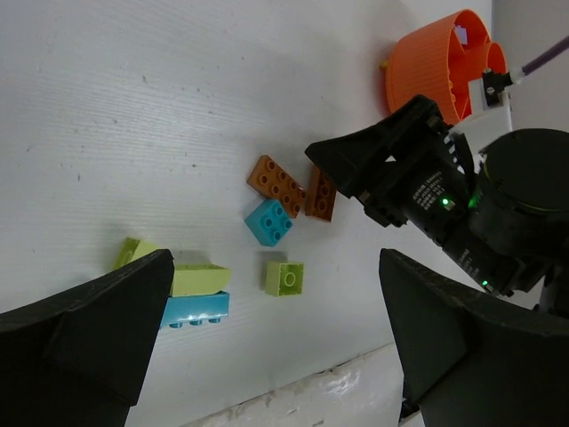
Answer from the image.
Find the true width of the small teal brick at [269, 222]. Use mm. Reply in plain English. The small teal brick at [269, 222] is approximately 36 millimeters in width.
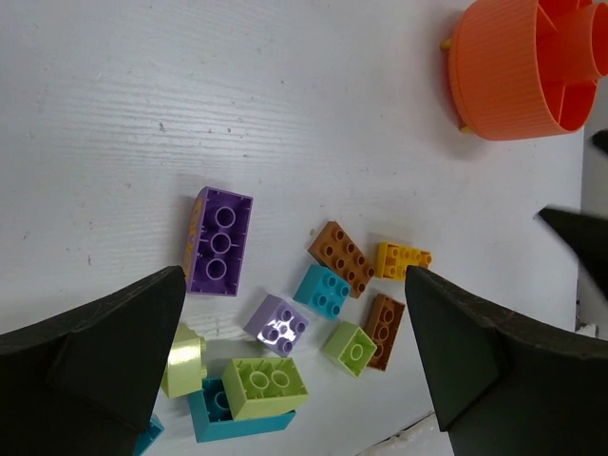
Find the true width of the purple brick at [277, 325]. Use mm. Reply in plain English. The purple brick at [277, 325] is approximately 35 millimeters in width.
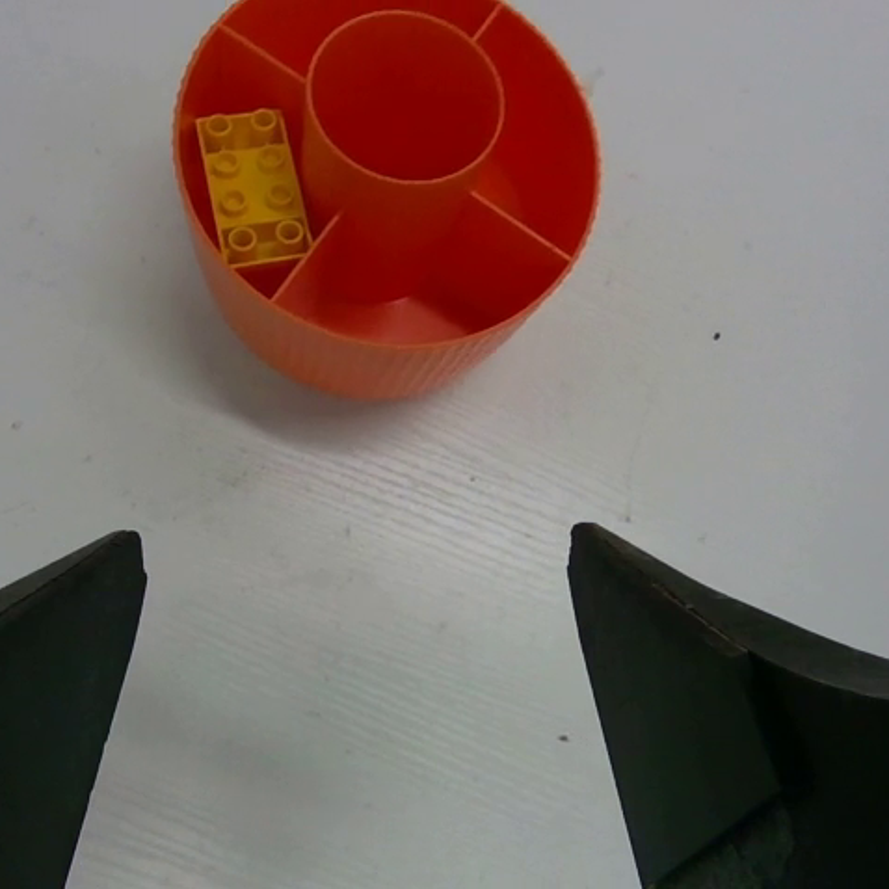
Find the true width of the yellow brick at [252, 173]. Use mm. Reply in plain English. The yellow brick at [252, 173] is approximately 30 millimeters in width.
